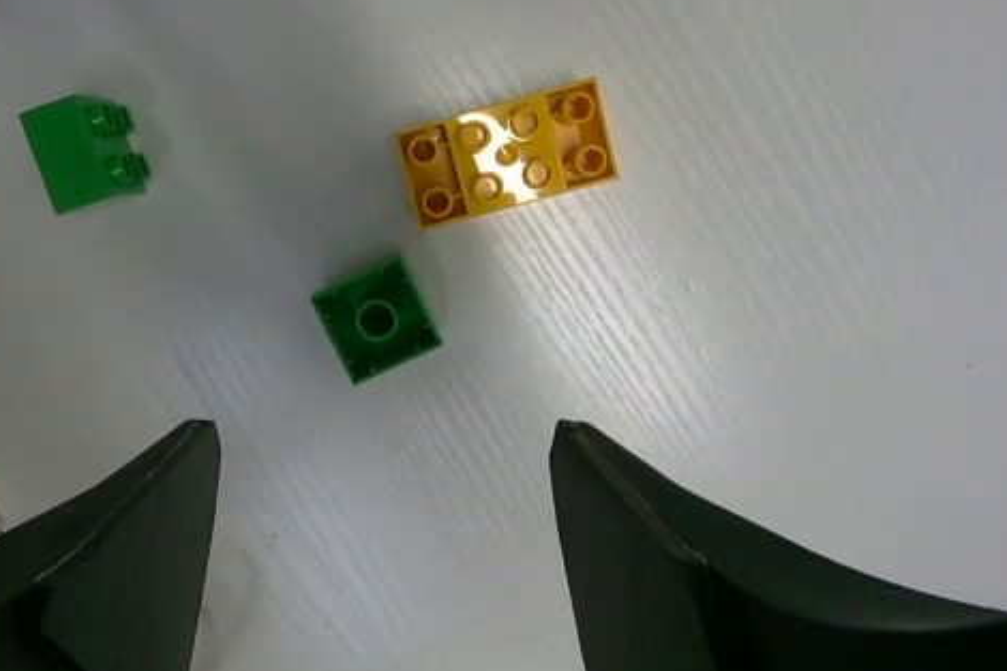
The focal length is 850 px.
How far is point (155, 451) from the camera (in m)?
0.126
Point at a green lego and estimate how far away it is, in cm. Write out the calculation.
Location: (76, 136)
Endpoints: (67, 96), (103, 197)
Span in pixels = sqrt((103 - 67)^2 + (197 - 96)^2) = 107 px
True span: about 3.1 cm
Depth = focal length * true span / span in pixels = 850 * 3.1 / 107 = 24.6 cm
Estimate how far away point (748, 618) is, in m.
0.069
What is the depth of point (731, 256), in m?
0.277
